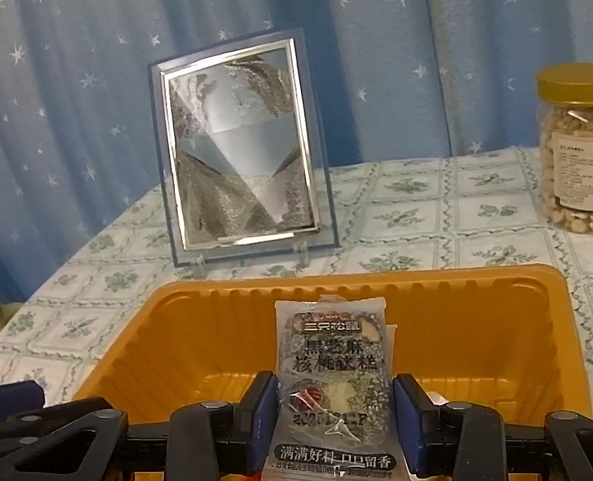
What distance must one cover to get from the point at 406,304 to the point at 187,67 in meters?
0.340

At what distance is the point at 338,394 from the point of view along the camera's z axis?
0.409 ft

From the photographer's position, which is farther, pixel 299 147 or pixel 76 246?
pixel 76 246

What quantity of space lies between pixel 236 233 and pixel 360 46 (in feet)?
1.016

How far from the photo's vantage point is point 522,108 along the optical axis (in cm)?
63.0

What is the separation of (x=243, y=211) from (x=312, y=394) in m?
0.355

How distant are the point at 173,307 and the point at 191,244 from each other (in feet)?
0.524

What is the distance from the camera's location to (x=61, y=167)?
2.824 feet

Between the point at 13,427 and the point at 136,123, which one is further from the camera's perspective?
the point at 136,123

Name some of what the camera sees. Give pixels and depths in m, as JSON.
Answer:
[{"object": "dark snack packet", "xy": [329, 357], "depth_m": 0.131}, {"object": "orange plastic tray", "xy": [219, 290], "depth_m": 0.324}]

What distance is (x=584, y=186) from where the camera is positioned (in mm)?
361

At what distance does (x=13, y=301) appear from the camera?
110.4 cm

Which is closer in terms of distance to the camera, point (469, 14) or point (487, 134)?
point (469, 14)

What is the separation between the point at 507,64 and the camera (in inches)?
24.14

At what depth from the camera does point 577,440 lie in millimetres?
70

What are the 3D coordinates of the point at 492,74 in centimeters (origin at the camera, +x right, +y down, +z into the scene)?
(26.7, -23.5, 60.7)

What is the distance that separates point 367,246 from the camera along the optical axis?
45.8 centimetres

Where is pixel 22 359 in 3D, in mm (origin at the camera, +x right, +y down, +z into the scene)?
(-282, 116, 428)
